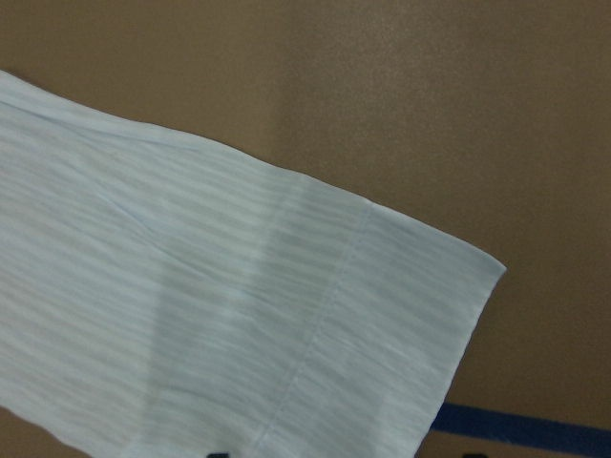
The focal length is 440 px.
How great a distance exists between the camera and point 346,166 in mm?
165

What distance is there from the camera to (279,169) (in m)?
0.165

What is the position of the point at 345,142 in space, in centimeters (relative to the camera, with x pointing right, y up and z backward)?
(1.4, 3.2, -16.6)

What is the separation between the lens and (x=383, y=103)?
167mm

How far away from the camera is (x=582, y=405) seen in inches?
5.92

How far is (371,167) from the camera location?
164mm

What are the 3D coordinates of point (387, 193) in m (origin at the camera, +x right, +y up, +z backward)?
(0.030, 0.013, -0.163)

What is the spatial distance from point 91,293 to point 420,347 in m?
0.123

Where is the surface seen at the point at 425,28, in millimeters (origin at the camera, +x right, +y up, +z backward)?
(45, 76, -169)

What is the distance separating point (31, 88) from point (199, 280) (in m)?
0.104

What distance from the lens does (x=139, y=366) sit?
16.0 centimetres

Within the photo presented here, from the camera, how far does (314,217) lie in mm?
163

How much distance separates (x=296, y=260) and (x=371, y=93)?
0.069m

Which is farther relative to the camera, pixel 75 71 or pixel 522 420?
pixel 75 71

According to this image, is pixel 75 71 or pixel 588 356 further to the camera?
pixel 75 71

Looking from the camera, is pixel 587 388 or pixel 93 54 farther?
pixel 93 54

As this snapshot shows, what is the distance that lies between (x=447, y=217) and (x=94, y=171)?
135 millimetres

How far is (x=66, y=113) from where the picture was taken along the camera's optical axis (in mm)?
174

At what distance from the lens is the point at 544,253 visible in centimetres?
15.7

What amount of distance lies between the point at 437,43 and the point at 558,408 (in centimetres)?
13.8

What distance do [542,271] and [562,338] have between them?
24mm
